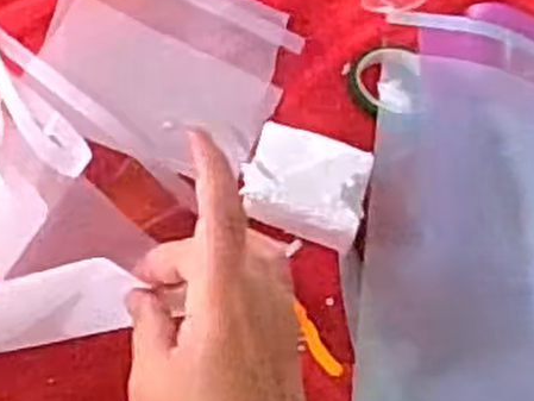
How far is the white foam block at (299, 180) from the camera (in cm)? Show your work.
Opposite edges: (242, 169), (364, 214)
True span ≈ 7.4 cm
Span in pixels = sqrt((364 - 242)^2 + (214 - 169)^2) = 130 px
Focal length ≈ 940 px
Depth = focal length * true span / span in pixels = 940 * 7.4 / 130 = 53.5 cm
